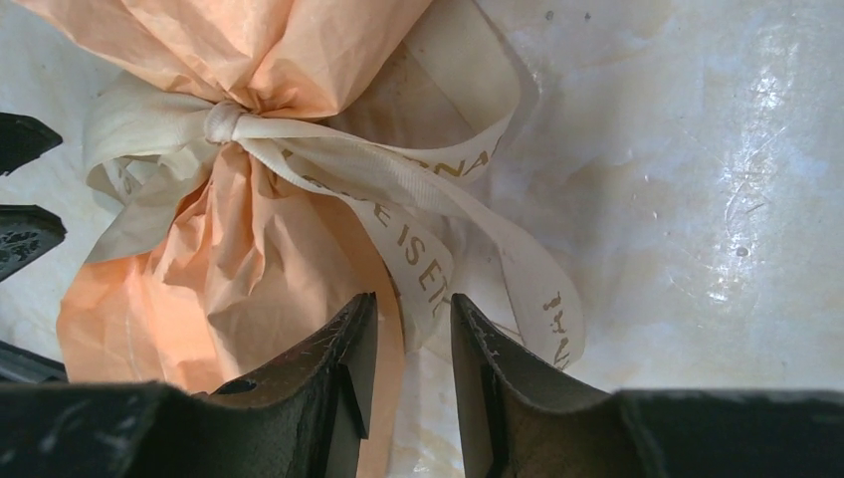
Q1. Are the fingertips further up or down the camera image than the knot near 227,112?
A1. down

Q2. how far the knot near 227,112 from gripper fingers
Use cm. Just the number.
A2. 8.1

